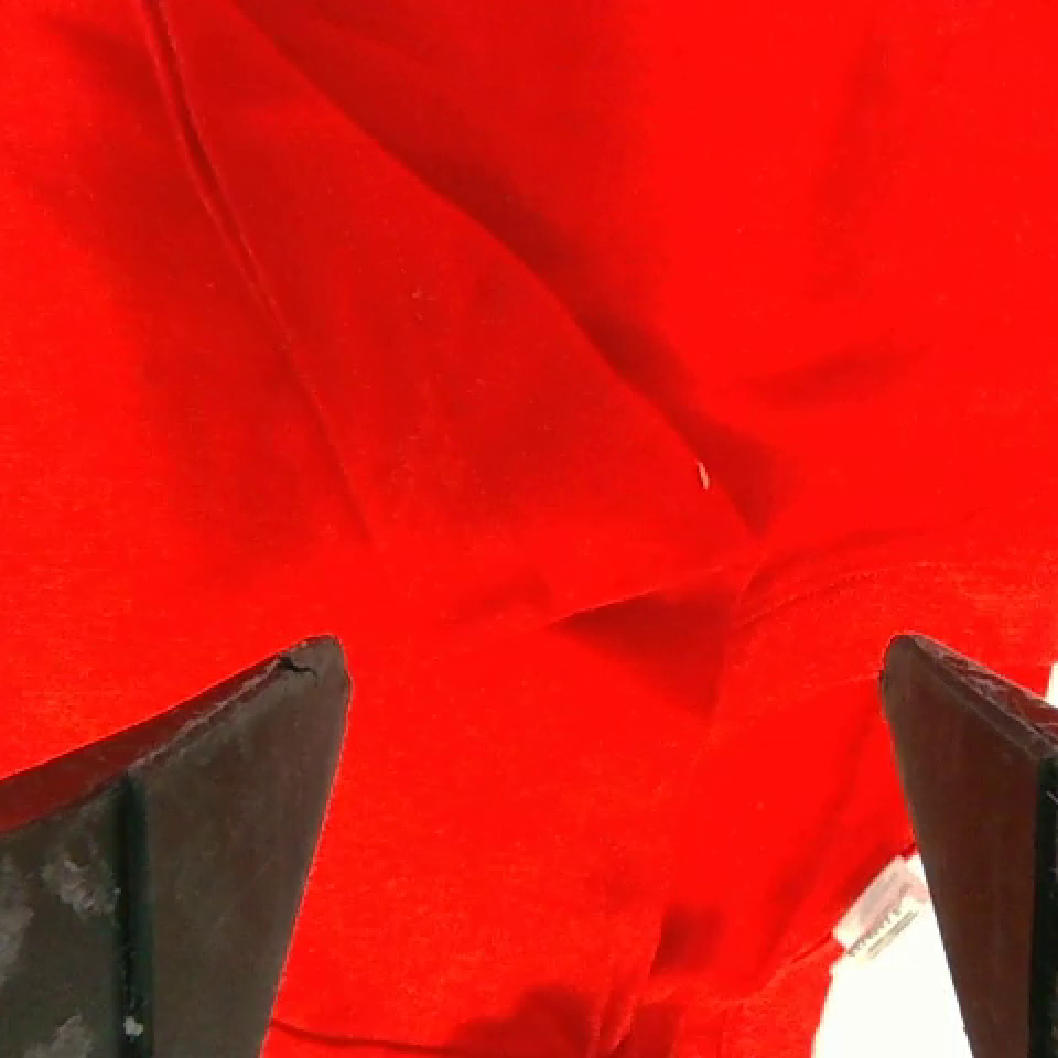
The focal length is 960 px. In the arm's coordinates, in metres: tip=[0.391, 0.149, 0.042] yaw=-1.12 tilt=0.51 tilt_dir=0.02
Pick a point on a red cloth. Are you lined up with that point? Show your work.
Red cloth: at (247, 320)
Where the gripper would land: (566, 549)
Offset right in the image ≈ -0.052 m
Offset up in the image ≈ 0.047 m
Image right, in the arm's axes = (cos(yaw), sin(yaw)) = (cos(-1.12), sin(-1.12)) = (0.436, -0.900)
Image up, in the arm's axes = (-sin(yaw), cos(yaw)) = (0.900, 0.436)
Move = offset right * image right + offset up * image up = -0.052 * (0.436, -0.900) + 0.047 * (0.900, 0.436) = (0.020, 0.067) m
Goal = tip + move = (0.391, 0.149) + (0.020, 0.067) = (0.411, 0.216) m
Distance to move = sqrt(0.020^2 + 0.067^2) = 0.070 m
Lined up (within 0.02 m)? 0.070 >= 0.02, so no
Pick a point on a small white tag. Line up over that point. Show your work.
Small white tag: at (891, 904)
Where the gripper would land: (566, 549)
Offset right in the image ≈ 0.074 m
Offset up in the image ≈ -0.095 m
Image right, in the arm's axes = (cos(yaw), sin(yaw)) = (cos(-1.12), sin(-1.12)) = (0.436, -0.900)
Image up, in the arm's axes = (-sin(yaw), cos(yaw)) = (0.900, 0.436)
Move = offset right * image right + offset up * image up = 0.074 * (0.436, -0.900) + (-0.095) * (0.900, 0.436) = (-0.053, -0.108) m
Goal = tip + move = (0.391, 0.149) + (-0.053, -0.108) = (0.338, 0.041) m
Distance to move = sqrt((-0.053)^2 + (-0.108)^2) = 0.120 m
Lined up already (within 0.02 m)? 0.120 >= 0.02, so no
